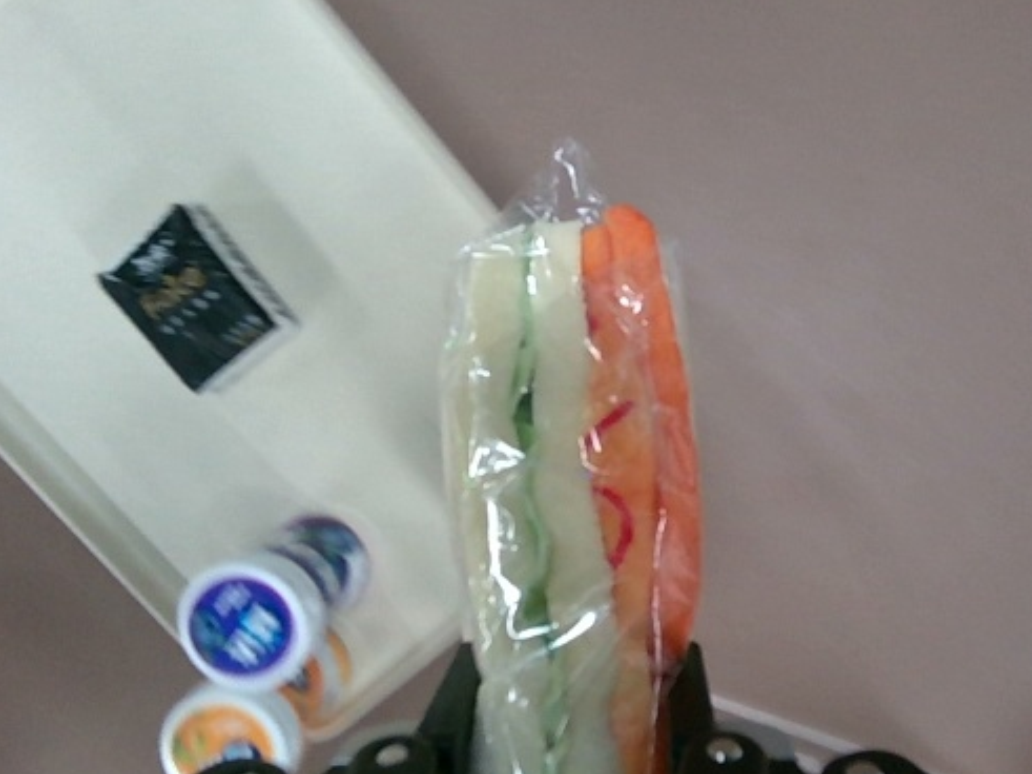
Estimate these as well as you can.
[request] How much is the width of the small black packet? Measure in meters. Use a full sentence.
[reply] The span of the small black packet from edge to edge is 0.071 m.
